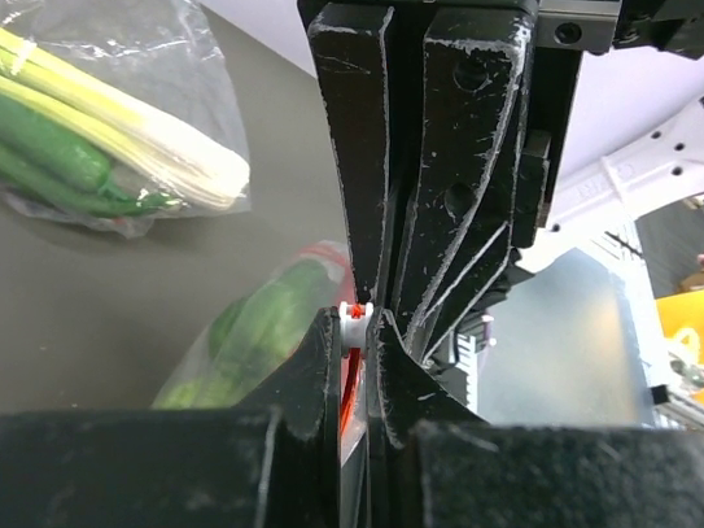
What's the depth to the spot at pixel (504, 349)?
Answer: 65.2 cm
How far does the camera sit from the spot at pixel (109, 401)?
Answer: 36.9 cm
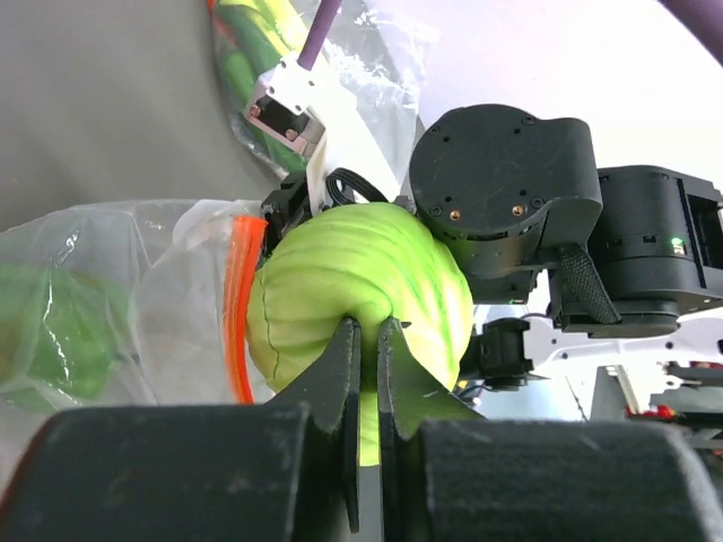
What's the depth to the spot at pixel (511, 355)?
Answer: 52.7 cm
How far does the camera sit from the spot at pixel (551, 45)?
Answer: 62.1 cm
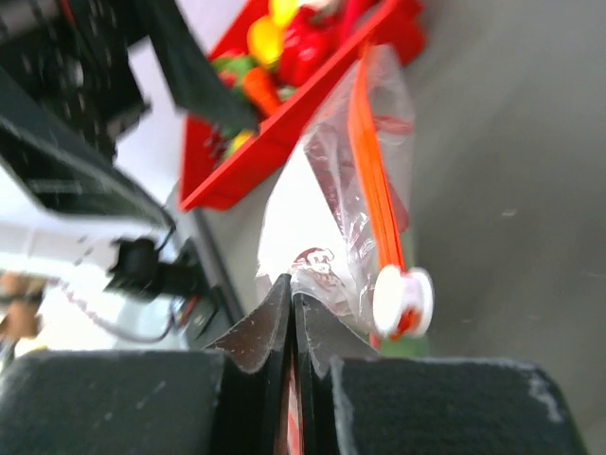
What's the depth to the spot at pixel (446, 136)?
Answer: 34.0 cm
How far does the camera sit from the spot at pixel (18, 376)?
Answer: 3.3 cm
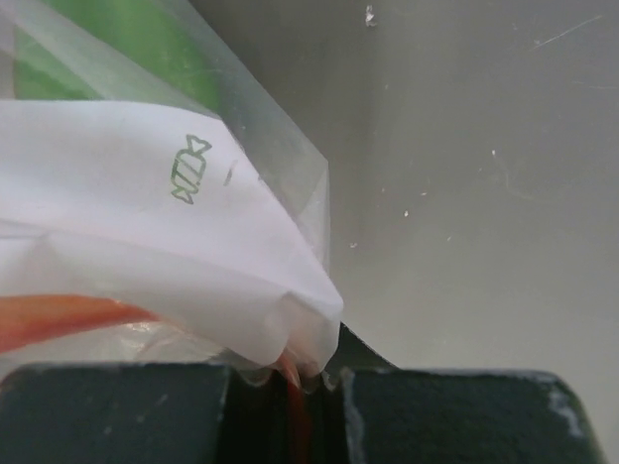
What's the depth to the spot at pixel (408, 169)?
Answer: 18.2 cm
How far does the camera sit from the spot at pixel (588, 402)?
Answer: 20.9 cm
